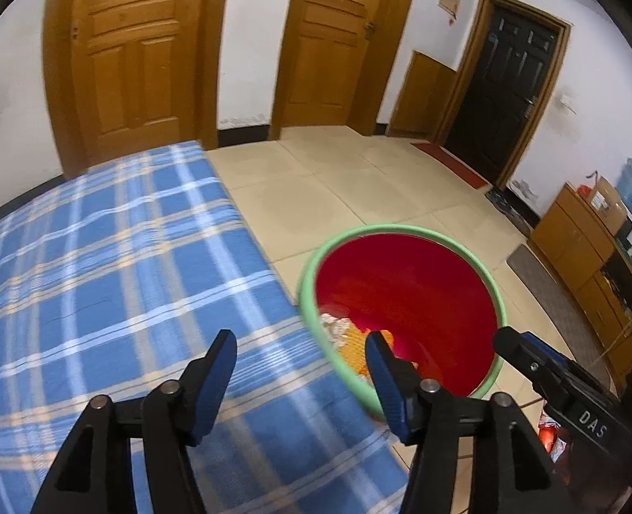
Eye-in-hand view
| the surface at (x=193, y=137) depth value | 148 cm. |
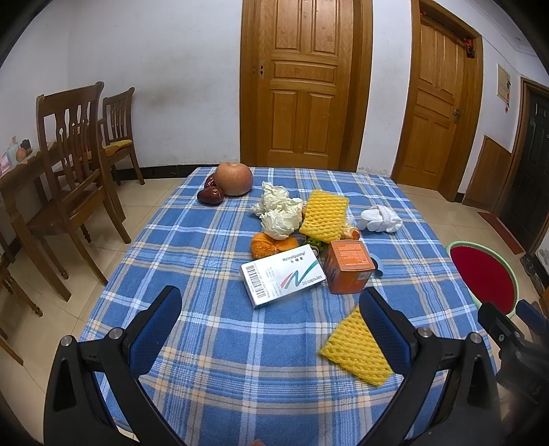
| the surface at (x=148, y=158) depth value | 163 cm. |
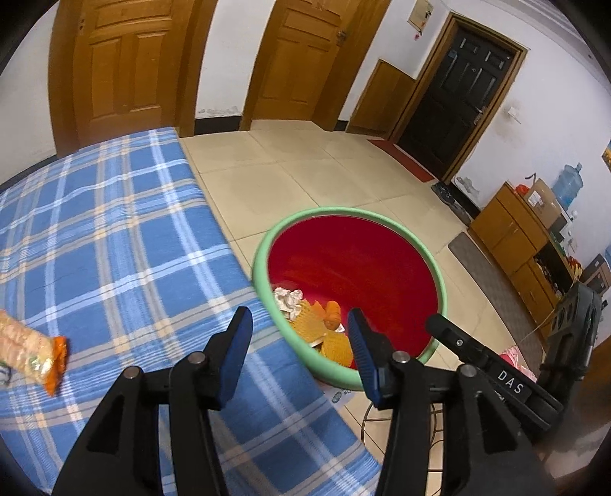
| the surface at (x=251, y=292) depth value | 18 cm. |
